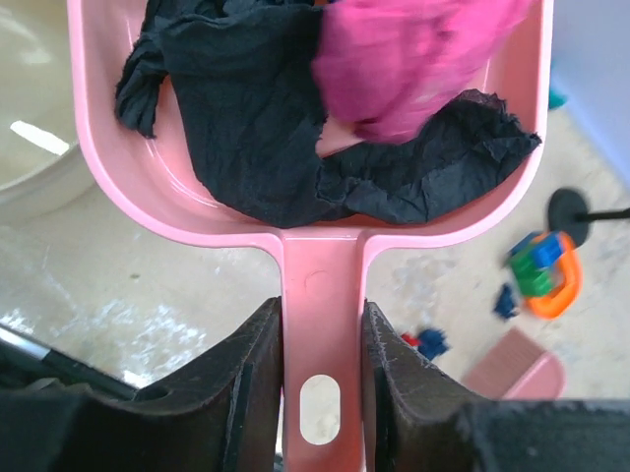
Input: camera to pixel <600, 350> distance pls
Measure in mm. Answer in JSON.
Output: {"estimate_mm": 749}
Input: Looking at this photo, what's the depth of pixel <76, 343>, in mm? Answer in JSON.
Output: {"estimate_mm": 423}
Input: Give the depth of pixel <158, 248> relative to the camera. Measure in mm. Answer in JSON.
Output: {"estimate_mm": 454}
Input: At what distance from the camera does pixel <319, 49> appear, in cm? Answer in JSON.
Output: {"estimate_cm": 12.7}
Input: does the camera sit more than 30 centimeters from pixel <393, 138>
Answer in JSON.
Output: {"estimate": false}
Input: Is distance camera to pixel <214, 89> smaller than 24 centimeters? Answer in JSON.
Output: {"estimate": true}
